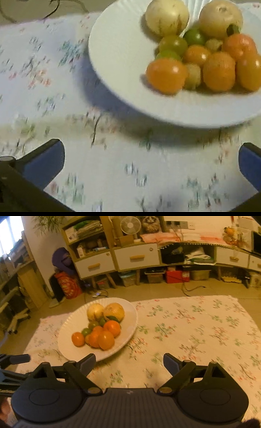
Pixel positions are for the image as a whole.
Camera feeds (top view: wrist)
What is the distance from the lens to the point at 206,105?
0.239m

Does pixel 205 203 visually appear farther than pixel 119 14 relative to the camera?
No

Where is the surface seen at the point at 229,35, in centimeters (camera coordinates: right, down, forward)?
(10.4, -7.3, 26.4)

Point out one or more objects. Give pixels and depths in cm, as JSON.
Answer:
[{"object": "floral cloth", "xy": [7, 94], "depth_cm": 27.0}, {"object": "white plate", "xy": [119, 57], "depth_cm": 27.4}]

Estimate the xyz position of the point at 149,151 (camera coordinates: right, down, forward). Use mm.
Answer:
(16, 41, 241)

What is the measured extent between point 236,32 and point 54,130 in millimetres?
209

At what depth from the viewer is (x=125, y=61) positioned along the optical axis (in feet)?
0.903

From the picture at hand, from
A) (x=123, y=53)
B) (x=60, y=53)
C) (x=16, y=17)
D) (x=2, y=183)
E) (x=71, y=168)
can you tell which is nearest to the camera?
(x=2, y=183)

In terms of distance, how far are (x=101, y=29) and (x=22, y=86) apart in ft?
0.343

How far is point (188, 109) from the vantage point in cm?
23.1

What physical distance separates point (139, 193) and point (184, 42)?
0.543ft

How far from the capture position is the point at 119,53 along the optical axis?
27.8 centimetres

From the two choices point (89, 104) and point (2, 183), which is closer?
point (2, 183)

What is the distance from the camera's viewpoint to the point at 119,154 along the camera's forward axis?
0.239 metres

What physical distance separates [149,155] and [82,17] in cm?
20.6

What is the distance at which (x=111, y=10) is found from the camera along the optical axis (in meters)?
0.299

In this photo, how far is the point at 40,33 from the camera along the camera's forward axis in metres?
0.328

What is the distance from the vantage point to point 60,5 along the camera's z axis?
3.071 feet
